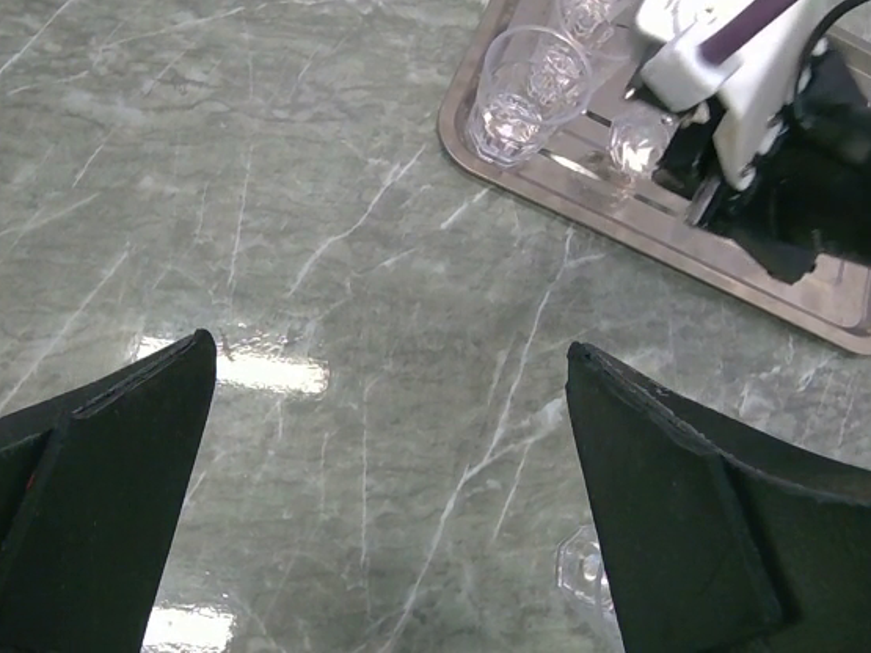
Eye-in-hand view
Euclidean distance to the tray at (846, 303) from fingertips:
41.4 centimeters
